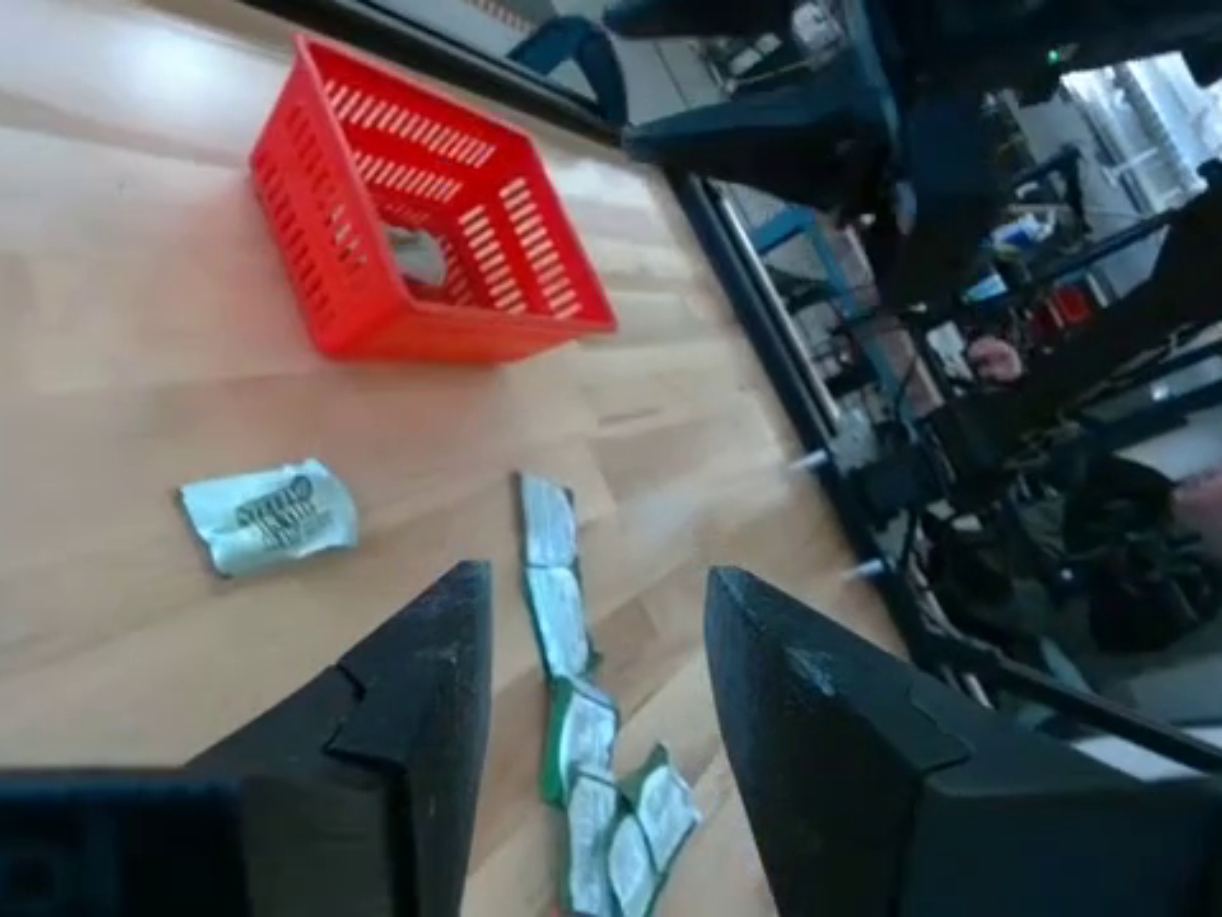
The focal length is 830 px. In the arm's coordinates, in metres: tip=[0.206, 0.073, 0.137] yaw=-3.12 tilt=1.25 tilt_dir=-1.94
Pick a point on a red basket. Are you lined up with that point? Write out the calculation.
Red basket: at (380, 156)
Spot straight below the gripper: (85, 843)
Error right in the image ≈ 0.012 m
Error up in the image ≈ 0.283 m
Image right, in the arm's axes = (cos(yaw), sin(yaw)) = (cos(-3.12), sin(-3.12)) = (-1.000, -0.022)
Image up, in the arm's axes = (-sin(yaw), cos(yaw)) = (0.022, -1.000)
Move = error right · image right + error up · image up = 0.012 · (-1.000, -0.022) + 0.283 · (0.022, -1.000) = (-0.006, -0.283) m
New position = tip + move = (0.206, 0.073) + (-0.006, -0.283) = (0.200, -0.210) m
Length of the move = √((-0.006)² + (-0.283)²) = 0.283 m
Lined up (within 0.02 m)? 0.283 ≥ 0.02, so no
